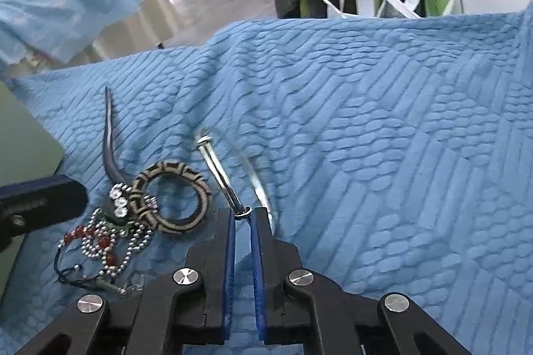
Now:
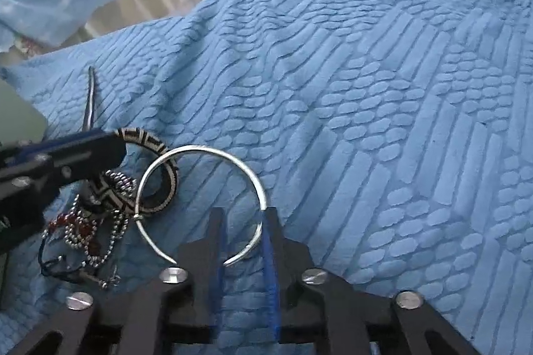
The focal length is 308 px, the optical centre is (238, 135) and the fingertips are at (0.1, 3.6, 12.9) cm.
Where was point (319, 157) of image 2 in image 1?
[320, 185]
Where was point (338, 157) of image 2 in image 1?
[336, 186]
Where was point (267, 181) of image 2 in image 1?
[278, 204]
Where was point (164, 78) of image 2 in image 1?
[185, 110]
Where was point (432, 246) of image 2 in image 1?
[415, 264]
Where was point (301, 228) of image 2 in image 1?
[303, 244]
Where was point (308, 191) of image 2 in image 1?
[311, 214]
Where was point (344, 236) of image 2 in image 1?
[340, 254]
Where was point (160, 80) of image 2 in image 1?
[181, 110]
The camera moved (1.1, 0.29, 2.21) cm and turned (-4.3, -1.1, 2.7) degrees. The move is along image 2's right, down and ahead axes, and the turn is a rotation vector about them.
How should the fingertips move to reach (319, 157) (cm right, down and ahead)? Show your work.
Match in image 1: (320, 185)
Lens distortion: small
With the camera's turn undone = (320, 185) rotated by (4.3, 1.1, -2.7) degrees = (327, 158)
Shift in x = 327 − 319 = 8 px, too small to triangulate
Depth ≈ 15.6 cm
Right of the camera = (x − centre x) × depth / focal length = (319 − 238) × 15.6 / 308 = 4.1 cm
Down from the camera = (y − centre y) × depth / focal length = (157 − 135) × 15.6 / 308 = 1.1 cm
From the fingertips = (right, down, depth) − fingertips = (4.1, 1.1, 15.6) − (0.1, 3.6, 12.9) = (4.0, -2.5, 2.7) cm
Is that point where the fingertips would close? no
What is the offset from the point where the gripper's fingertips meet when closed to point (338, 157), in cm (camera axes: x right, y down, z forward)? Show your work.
Match in image 1: (336, 186)
Lens distortion: small
With the camera's turn undone = (336, 186) rotated by (4.3, 1.1, -2.7) degrees = (343, 158)
Shift in x = 343 − 338 = 5 px, too small to triangulate
Depth ≈ 15.4 cm
Right of the camera ≈ 5.2 cm
Down from the camera ≈ 1.1 cm
From the fingertips = (right, down, depth) − fingertips = (5.2, 1.1, 15.4) − (0.1, 3.6, 12.9) = (5.1, -2.5, 2.5) cm
Is that point where the fingertips would close? no
